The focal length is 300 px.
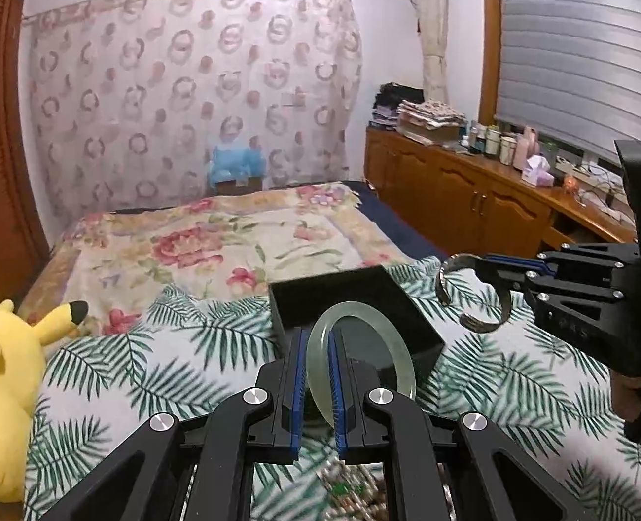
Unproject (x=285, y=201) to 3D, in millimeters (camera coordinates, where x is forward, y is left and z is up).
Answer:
(1359, 158, 270)

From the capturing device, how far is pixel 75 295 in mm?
683

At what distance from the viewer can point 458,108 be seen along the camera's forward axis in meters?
1.76

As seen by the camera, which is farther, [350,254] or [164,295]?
[350,254]

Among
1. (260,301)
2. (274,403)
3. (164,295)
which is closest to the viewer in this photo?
(274,403)

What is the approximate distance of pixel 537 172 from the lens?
1.07m

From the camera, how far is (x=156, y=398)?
23.4 centimetres

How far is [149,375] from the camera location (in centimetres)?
25.6

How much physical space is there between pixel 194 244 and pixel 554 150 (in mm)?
1754

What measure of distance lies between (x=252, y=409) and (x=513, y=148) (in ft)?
5.83

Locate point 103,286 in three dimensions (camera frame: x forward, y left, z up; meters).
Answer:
(0.774, 0.682, -0.082)

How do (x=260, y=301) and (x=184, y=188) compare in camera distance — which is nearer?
(x=260, y=301)

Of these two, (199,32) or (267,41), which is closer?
(199,32)

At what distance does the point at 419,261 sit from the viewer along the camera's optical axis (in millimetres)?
927

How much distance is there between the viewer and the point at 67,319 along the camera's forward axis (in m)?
0.48

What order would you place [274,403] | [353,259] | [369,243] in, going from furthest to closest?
[369,243], [353,259], [274,403]

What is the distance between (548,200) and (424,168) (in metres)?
0.83

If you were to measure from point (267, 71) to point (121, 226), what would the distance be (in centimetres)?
134.8

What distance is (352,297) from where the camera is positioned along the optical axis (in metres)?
0.33

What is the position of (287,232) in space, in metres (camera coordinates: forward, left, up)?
(1.124, 0.122, 0.104)

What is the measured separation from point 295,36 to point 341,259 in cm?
163.5

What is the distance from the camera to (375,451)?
0.198 feet

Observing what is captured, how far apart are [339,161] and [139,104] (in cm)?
148.0
